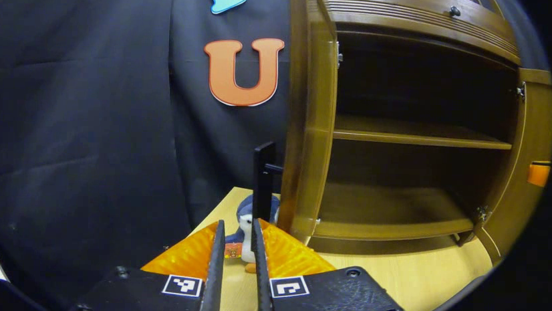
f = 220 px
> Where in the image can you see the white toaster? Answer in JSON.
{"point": null}
> Find a small plush penguin. Give the pixel, then the depth in cm. Answer in JSON.
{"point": [245, 227], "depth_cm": 39.3}
